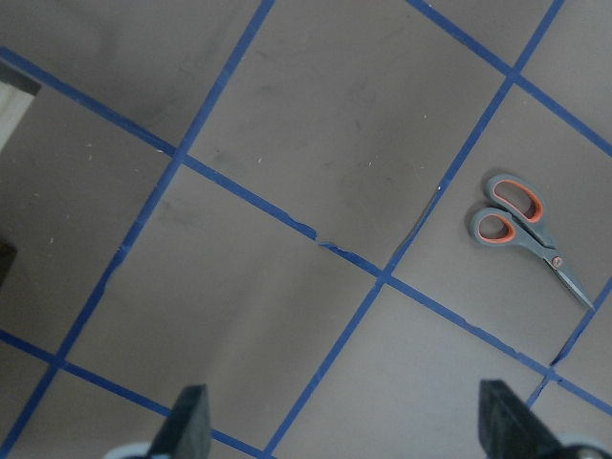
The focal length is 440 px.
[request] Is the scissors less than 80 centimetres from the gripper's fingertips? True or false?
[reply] True
